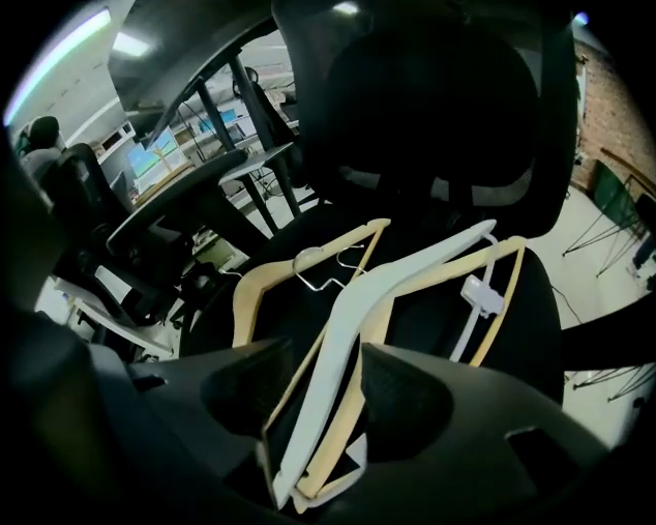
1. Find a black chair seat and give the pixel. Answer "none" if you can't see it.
column 428, row 299
